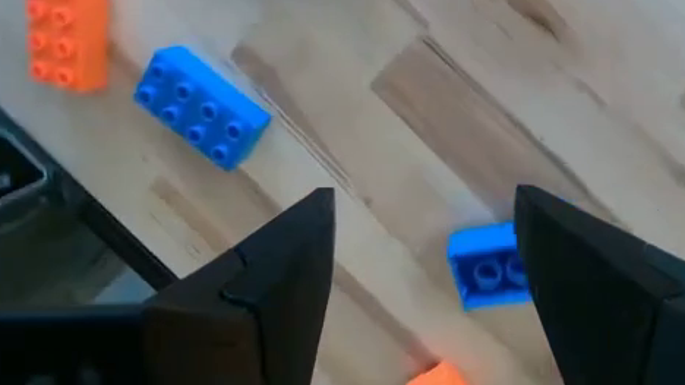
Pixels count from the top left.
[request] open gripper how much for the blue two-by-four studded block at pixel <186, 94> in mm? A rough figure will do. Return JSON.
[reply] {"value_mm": 36}
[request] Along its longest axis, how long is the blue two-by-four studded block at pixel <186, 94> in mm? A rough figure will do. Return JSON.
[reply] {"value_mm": 65}
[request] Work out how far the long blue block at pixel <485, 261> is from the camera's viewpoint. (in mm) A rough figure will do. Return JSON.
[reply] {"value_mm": 232}
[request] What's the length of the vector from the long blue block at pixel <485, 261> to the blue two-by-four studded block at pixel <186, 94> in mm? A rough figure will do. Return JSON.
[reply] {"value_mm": 170}
